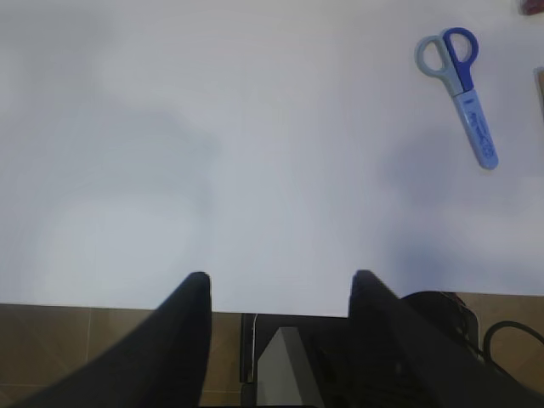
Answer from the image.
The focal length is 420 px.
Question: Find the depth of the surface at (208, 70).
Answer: 0.346 m

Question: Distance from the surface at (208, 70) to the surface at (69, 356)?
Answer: 0.992 m

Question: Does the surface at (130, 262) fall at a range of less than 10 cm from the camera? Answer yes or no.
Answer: no

